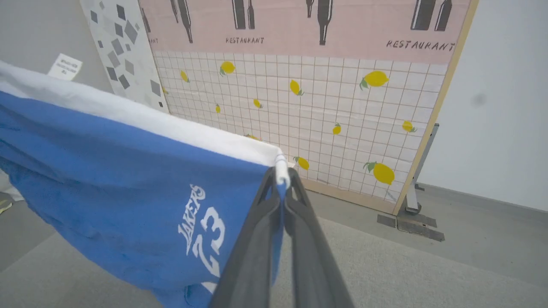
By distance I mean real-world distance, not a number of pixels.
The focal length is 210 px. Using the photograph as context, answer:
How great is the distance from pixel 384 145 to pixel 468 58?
0.385 metres

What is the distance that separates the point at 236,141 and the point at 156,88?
1288mm

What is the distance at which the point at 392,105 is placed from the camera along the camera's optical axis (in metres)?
0.692

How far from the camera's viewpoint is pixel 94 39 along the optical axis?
1.211 metres

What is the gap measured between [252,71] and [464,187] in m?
1.012

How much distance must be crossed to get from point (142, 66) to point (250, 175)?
4.383 ft

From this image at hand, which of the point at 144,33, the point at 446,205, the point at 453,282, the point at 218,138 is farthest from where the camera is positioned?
the point at 144,33

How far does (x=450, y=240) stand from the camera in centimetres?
79.6

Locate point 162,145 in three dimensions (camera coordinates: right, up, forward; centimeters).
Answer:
(-7.0, 0.5, 13.1)

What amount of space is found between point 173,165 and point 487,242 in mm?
1134

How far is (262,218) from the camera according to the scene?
74mm

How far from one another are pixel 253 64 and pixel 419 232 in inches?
37.14

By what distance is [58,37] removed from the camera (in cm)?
107.6

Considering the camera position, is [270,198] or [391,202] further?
[391,202]

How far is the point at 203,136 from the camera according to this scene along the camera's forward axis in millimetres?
128

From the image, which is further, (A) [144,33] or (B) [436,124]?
(A) [144,33]

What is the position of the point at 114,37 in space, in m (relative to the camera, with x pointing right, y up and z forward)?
(-0.883, 0.634, 1.125)

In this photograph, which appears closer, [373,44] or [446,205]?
[373,44]

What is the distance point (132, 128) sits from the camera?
13.8 centimetres

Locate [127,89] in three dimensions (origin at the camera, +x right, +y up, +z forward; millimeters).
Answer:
(-924, 401, 1303)

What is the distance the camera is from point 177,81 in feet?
3.545

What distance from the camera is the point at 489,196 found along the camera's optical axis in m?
0.842

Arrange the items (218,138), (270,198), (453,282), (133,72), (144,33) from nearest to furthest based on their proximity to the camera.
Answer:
(270,198) → (218,138) → (453,282) → (144,33) → (133,72)
